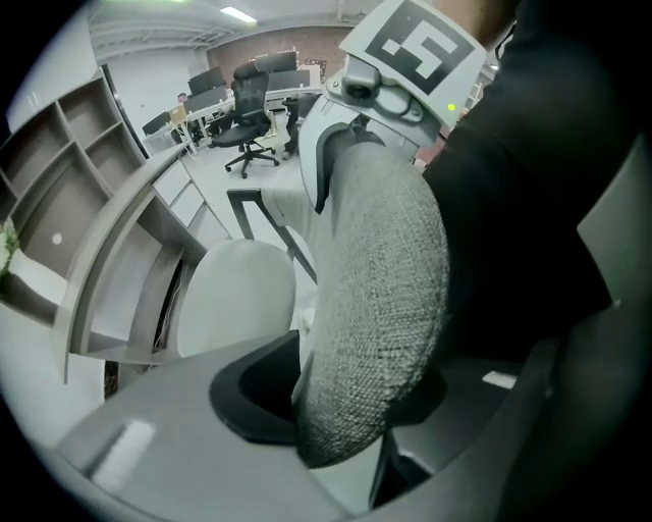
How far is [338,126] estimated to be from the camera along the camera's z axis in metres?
0.126

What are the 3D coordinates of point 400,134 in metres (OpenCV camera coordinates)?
(0.076, -0.125, 0.119)

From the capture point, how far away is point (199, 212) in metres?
0.682

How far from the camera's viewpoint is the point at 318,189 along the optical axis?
0.514ft

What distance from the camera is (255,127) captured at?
1.186 meters

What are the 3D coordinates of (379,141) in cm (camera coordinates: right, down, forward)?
(5.5, -12.0, 12.8)

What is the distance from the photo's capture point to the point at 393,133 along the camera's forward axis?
4.74 inches

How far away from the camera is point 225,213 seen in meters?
1.213

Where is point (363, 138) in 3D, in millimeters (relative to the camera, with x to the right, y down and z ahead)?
(39, -125, 132)

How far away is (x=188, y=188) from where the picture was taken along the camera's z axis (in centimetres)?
57.6

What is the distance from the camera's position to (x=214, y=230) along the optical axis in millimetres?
833

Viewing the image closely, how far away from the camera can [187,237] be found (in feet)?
2.106

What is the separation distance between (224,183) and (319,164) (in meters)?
1.889

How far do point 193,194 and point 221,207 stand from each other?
72.5 cm

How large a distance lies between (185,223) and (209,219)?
19.3 centimetres
